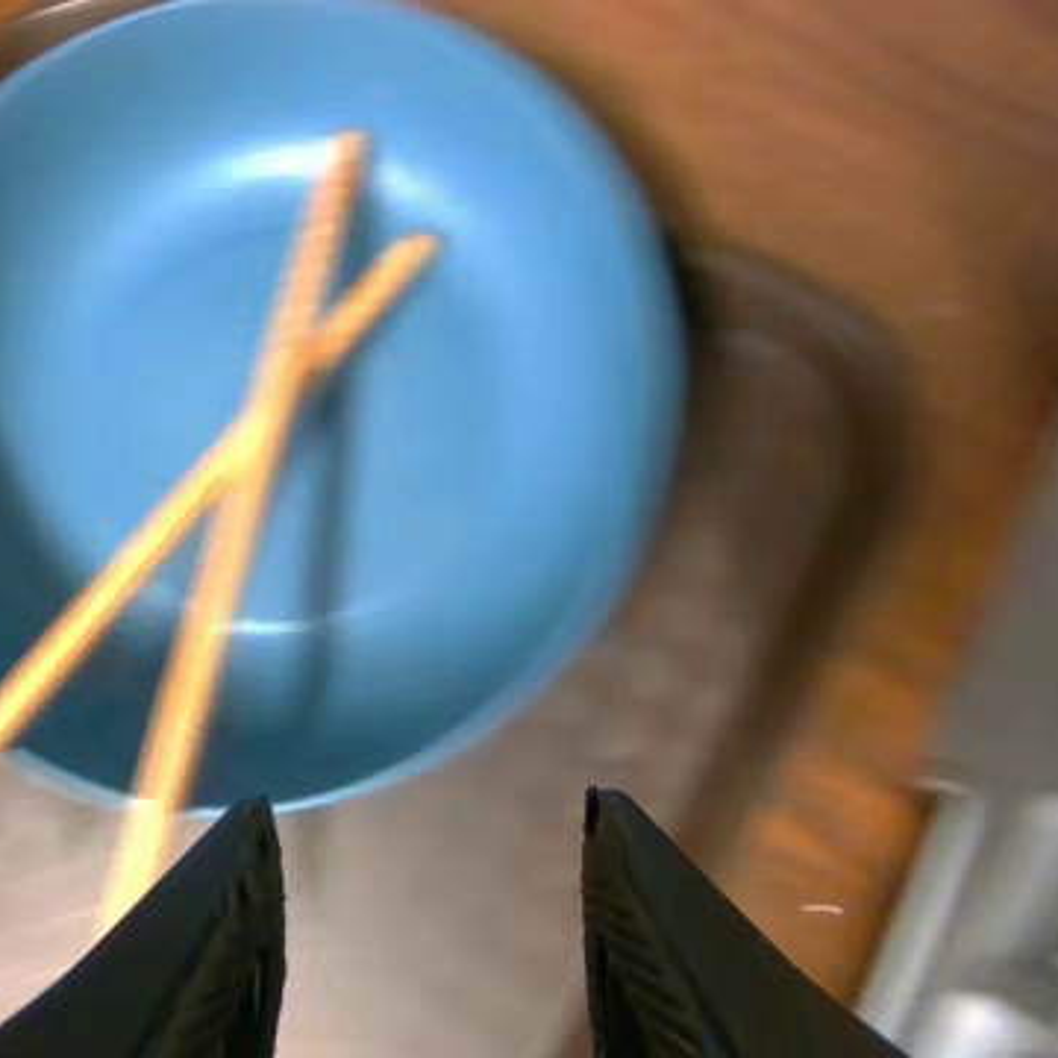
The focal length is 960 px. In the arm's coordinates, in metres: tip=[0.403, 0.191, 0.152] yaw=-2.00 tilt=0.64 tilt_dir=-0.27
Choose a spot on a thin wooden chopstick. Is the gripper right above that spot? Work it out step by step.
Thin wooden chopstick: at (286, 348)
Where the gripper would land: (485, 783)
Error right in the image ≈ -0.048 m
Error up in the image ≈ 0.108 m
Image right, in the arm's axes = (cos(yaw), sin(yaw)) = (cos(-2.00), sin(-2.00)) = (-0.416, -0.909)
Image up, in the arm's axes = (-sin(yaw), cos(yaw)) = (0.909, -0.416)
Move = error right × image right + error up × image up = -0.048 × (-0.416, -0.909) + 0.108 × (0.909, -0.416) = (0.118, -0.001) m
Target = tip + move = (0.403, 0.191) + (0.118, -0.001) = (0.521, 0.190) m
Length of the move = √(0.118² + (-0.001)²) = 0.118 m
Lined up (within 0.02 m)? 0.118 ≥ 0.02, so no
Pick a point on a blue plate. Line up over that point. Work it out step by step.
Blue plate: at (72, 251)
Where the gripper would land: (485, 783)
Error right in the image ≈ -0.116 m
Error up in the image ≈ 0.145 m
Image right, in the arm's axes = (cos(yaw), sin(yaw)) = (cos(-2.00), sin(-2.00)) = (-0.416, -0.909)
Image up, in the arm's axes = (-sin(yaw), cos(yaw)) = (0.909, -0.416)
Move = error right × image right + error up × image up = -0.116 × (-0.416, -0.909) + 0.145 × (0.909, -0.416) = (0.180, 0.045) m
Target = tip + move = (0.403, 0.191) + (0.180, 0.045) = (0.583, 0.236) m
Length of the move = √(0.180² + 0.045²) = 0.186 m
Lined up before moving (within 0.02 m)? 0.186 ≥ 0.02, so no
